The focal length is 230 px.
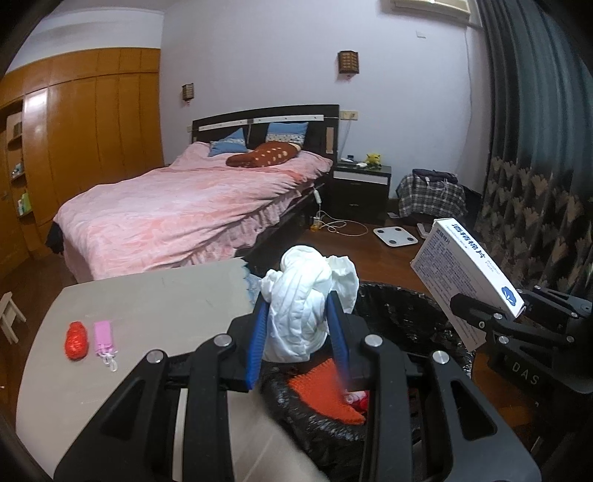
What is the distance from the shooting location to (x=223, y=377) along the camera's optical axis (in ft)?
0.206

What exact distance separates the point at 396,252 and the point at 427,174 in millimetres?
799

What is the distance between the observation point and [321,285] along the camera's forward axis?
12.0 cm

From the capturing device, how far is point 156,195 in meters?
1.045

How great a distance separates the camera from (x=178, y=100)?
2.553 meters

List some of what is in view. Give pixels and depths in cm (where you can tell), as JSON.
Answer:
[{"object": "wooden wardrobe", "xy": [74, 148]}, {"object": "black-lined trash bin", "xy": [408, 312], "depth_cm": 40.6}, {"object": "red wad", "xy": [76, 339]}, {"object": "crumpled white wad", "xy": [304, 297], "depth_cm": 11.2}, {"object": "pink bed", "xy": [185, 208], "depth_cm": 84.9}, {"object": "plaid bag", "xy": [430, 197], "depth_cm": 168.7}]

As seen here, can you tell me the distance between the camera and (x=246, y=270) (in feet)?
1.695

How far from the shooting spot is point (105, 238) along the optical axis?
585 mm

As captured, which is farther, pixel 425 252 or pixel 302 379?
pixel 302 379

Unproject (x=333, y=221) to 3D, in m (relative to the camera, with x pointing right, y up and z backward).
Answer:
(0.309, 0.192, -1.975)

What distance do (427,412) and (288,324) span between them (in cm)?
7.8

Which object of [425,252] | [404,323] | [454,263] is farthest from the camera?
[404,323]

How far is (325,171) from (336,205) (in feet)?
1.065

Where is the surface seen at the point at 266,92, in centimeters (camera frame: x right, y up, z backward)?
(-35.0, 166.0, -210.3)

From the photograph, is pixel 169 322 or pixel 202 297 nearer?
pixel 169 322

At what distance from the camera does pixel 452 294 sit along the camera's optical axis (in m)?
0.149

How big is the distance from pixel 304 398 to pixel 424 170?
2.047 metres

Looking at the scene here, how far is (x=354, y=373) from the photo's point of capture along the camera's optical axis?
0.065m
